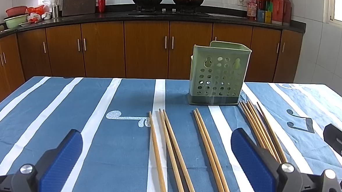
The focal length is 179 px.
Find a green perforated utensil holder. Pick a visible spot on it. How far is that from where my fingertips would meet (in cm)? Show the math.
Where the fingertips would meet: at (157, 128), depth ≈ 13.1 cm
Green perforated utensil holder: at (218, 77), depth ≈ 39.2 cm
Forward = object depth - fingertip depth = 39.2 - 13.1 = 26.1 cm
Right of the fingertips ≈ 13.9 cm
Down from the fingertips ≈ -4.6 cm
Total distance = √(forward² + right² + down²) = √(26.1² + 13.9² + (-4.6)²) = 29.9 cm
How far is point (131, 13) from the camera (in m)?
1.552
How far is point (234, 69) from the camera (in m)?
0.381
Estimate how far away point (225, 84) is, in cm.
39.8
